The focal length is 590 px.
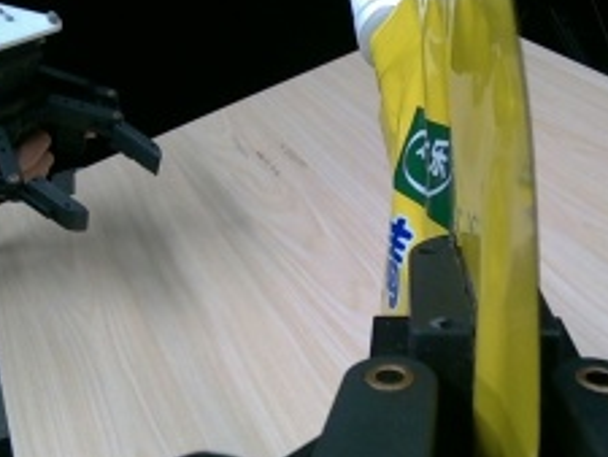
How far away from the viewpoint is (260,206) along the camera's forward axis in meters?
0.539

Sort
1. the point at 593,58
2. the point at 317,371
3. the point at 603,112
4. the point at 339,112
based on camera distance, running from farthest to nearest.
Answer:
the point at 593,58
the point at 339,112
the point at 603,112
the point at 317,371

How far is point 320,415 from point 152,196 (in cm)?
30.7

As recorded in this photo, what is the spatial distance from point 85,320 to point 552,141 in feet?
1.381

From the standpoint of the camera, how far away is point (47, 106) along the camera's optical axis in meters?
0.451

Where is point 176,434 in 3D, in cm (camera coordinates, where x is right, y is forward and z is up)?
(-7.8, 38.8, -13.0)

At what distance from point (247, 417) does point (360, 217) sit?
0.191 meters

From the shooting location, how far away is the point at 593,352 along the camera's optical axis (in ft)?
1.138

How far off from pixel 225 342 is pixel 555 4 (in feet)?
4.937

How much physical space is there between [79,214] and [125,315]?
0.346ft

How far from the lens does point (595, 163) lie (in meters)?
0.476

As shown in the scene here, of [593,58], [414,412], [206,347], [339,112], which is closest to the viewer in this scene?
[414,412]

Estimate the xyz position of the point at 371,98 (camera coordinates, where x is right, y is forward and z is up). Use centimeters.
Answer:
(7.5, 63.5, 14.0)

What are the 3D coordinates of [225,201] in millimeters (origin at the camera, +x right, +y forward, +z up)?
(-69, 558, 25)

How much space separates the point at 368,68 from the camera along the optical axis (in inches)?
27.17

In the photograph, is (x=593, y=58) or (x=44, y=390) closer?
(x=44, y=390)

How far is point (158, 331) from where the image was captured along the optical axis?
458mm

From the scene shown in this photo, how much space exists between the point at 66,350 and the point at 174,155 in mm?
243

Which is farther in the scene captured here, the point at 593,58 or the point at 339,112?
the point at 593,58

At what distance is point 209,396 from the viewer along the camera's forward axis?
0.402 m

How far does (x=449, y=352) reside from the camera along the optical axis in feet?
0.252

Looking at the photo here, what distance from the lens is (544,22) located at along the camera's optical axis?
1558 millimetres

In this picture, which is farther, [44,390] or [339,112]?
[339,112]
